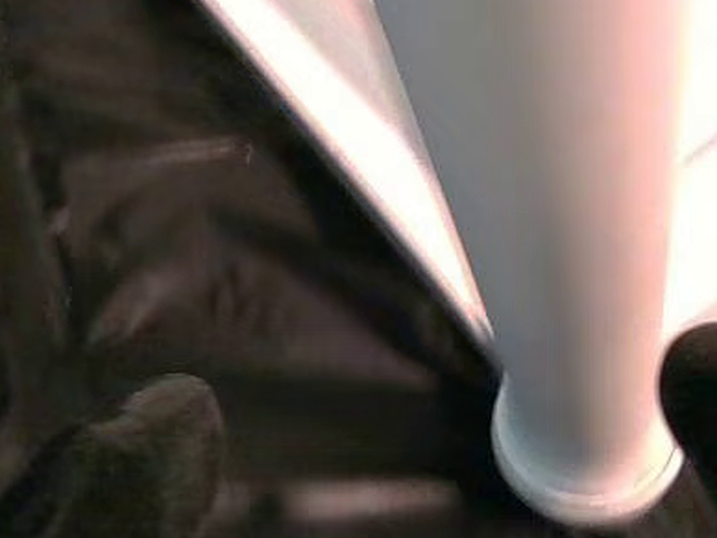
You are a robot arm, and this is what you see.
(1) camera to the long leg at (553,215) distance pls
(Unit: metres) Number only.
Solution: 0.109
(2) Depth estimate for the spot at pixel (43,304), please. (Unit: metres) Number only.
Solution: 0.257
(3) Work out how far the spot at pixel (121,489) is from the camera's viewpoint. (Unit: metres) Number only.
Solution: 0.073
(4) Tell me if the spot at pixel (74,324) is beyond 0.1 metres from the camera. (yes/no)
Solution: Yes
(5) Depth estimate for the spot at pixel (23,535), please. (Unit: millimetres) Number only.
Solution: 63
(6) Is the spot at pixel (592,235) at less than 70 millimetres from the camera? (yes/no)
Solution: No
